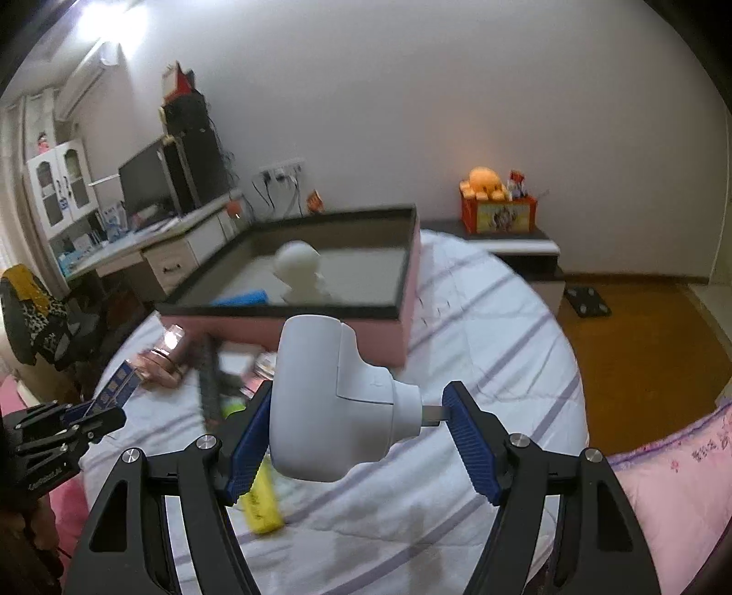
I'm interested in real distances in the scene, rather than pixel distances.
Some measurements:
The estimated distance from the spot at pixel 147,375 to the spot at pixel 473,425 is 30.3 centimetres.
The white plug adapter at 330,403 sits 8.2 centimetres from the camera.
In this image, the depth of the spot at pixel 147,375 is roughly 23.2 centimetres.
